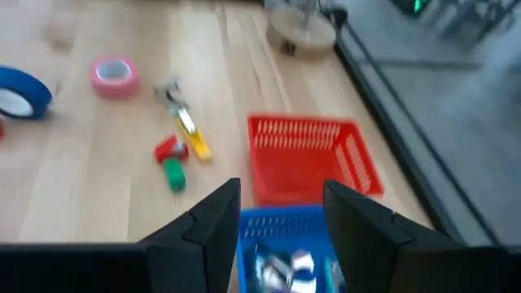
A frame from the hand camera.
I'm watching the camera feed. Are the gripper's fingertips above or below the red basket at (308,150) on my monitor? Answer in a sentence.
The gripper's fingertips appear below the red basket at (308,150) in the camera image.
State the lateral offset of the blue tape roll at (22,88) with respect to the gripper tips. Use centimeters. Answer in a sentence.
With respect to the gripper tips, the lateral displacement of the blue tape roll at (22,88) is 26.2 centimeters to the left.
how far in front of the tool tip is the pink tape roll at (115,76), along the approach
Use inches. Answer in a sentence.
Depth-wise, along the approach, the pink tape roll at (115,76) lies in front of the fingers by 11.5 inches.
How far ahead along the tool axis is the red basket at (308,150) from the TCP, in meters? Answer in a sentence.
The axial distance from the jaws to the red basket at (308,150) is 0.263 meters.
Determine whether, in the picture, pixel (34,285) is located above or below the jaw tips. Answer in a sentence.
In the picture, pixel (34,285) is below the jaw tips.
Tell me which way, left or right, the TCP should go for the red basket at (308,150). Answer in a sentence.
The side of the gripper that the red basket at (308,150) is on is the right.
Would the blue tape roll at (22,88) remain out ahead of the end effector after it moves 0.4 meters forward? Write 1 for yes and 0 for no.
0
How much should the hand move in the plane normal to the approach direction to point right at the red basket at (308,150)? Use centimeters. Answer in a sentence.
The alignment correction needed for the red basket at (308,150) in the end effector's frame is 6.1 centimeters to the right and 8.7 centimeters down.
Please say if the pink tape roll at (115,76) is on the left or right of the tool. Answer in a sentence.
In this image, the pink tape roll at (115,76) sits on the gripper's left.
